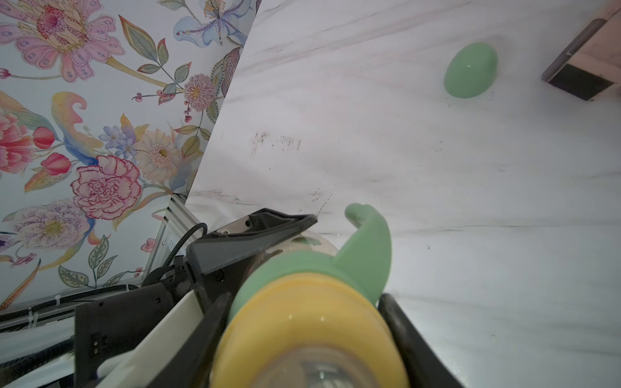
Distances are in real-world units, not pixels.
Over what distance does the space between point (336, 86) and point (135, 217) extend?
24.15 inches

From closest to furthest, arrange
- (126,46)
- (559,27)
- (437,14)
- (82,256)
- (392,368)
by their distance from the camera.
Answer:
(392,368)
(559,27)
(437,14)
(126,46)
(82,256)

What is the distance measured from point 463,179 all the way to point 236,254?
0.320 metres

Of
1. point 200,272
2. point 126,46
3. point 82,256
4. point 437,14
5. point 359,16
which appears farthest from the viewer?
point 82,256

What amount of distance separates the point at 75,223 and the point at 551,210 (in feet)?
2.822

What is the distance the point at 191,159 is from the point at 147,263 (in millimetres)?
336

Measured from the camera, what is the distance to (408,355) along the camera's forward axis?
68 mm

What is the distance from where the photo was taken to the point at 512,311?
0.269 m

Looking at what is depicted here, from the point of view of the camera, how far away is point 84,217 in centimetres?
51.0

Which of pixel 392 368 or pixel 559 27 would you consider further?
pixel 559 27

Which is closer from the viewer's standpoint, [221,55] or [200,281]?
[200,281]

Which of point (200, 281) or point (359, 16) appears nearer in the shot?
point (200, 281)

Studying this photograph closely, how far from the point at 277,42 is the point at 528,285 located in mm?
592

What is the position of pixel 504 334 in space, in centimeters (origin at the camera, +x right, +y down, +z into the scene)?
(25.0, 17.3, 27.1)

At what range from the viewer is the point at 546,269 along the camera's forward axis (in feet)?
0.848

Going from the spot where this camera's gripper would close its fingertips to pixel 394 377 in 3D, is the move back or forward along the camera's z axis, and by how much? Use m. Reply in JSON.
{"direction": "back", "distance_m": 0.030}

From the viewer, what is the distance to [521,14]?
294mm

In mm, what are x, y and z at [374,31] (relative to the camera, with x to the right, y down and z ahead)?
(128, -260, 391)

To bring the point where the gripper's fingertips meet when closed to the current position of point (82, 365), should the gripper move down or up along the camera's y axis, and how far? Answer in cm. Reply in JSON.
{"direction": "down", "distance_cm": 5.9}

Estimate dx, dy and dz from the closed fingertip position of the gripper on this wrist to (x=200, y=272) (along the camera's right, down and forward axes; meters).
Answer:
(-0.066, 0.000, 0.042)

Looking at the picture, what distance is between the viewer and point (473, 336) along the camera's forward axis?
0.932ft

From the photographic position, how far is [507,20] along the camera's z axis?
0.300 m

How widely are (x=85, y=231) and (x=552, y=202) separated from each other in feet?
2.855

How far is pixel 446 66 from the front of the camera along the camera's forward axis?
1.084 feet

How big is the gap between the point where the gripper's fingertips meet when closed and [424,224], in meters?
0.291

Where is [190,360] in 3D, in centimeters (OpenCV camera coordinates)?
(-3.3, 4.7, 6.3)

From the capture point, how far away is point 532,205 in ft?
0.884
